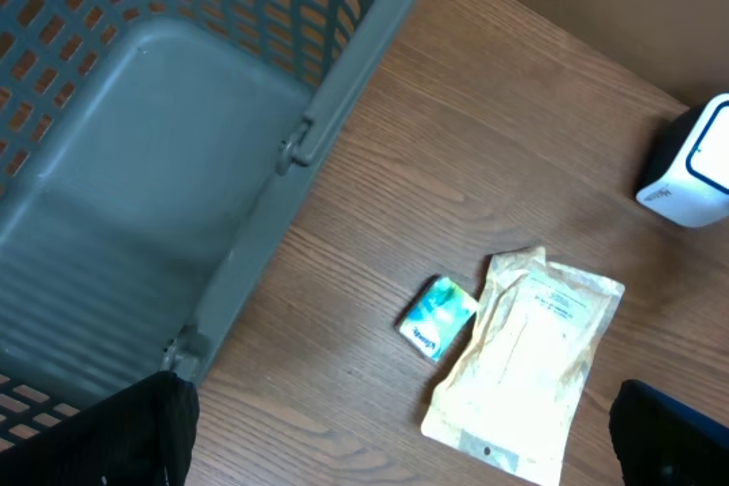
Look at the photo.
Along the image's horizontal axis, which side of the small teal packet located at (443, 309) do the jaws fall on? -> left
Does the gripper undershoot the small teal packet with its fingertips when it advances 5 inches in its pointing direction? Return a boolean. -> true
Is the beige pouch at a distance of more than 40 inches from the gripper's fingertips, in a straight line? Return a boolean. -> false
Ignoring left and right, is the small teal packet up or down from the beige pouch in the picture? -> up
